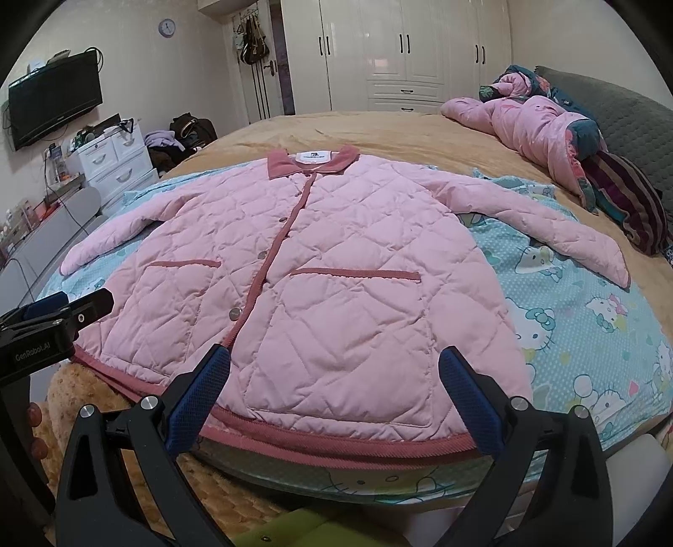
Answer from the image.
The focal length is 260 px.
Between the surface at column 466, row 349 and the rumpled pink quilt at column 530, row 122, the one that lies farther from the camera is the rumpled pink quilt at column 530, row 122.
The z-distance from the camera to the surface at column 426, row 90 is 1990 millimetres.
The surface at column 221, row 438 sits 168 millimetres from the camera.
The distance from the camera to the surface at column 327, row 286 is 262 millimetres.
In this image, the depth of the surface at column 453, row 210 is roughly 381 millimetres.
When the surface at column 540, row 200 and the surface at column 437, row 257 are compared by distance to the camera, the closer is the surface at column 437, row 257.
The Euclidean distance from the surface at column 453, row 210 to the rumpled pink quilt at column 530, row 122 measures 727 millimetres.
